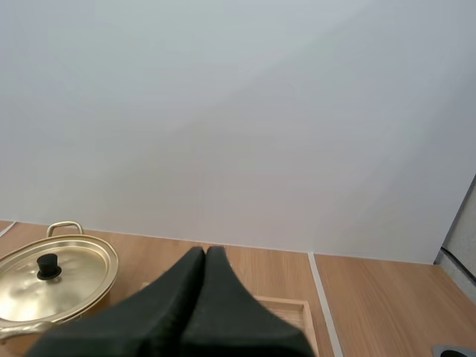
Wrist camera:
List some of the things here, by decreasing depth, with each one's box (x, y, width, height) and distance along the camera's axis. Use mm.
1. wooden tray: [254, 296, 65, 61]; 437 mm
2. black and gray object: [36, 254, 26, 26]; 366 mm
3. gold pot with lid: [0, 221, 118, 133]; 362 mm

